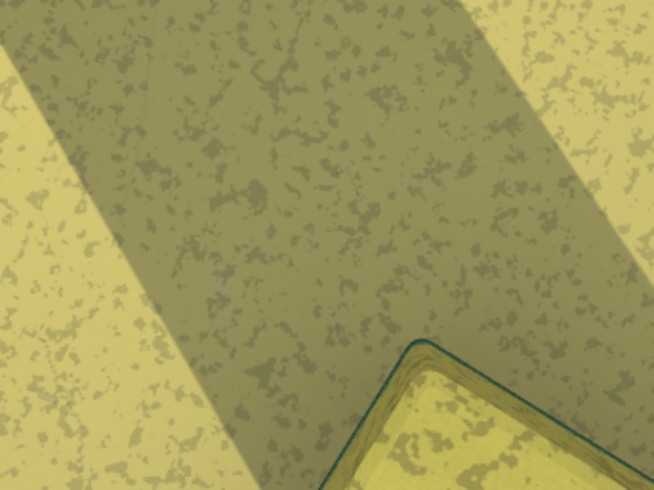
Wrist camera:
- How much distance separates the camera from pixel (508, 283)? Roughly is fine.
- 20 centimeters
- Tell me how far into the scene pixel (113, 450) sits, measured from the camera. Roughly is fine.
- 21 centimeters
- Estimate depth: pixel (246, 27). Roughly is fine.
- 20 centimeters
- Estimate depth: pixel (105, 227). Roughly is fine.
- 20 centimeters
- What's the distance to pixel (431, 212) from the camera position? Roughly is fine.
- 20 centimeters
- Compute the depth of pixel (197, 25) in camera coordinates. Roughly is fine.
- 20 centimeters
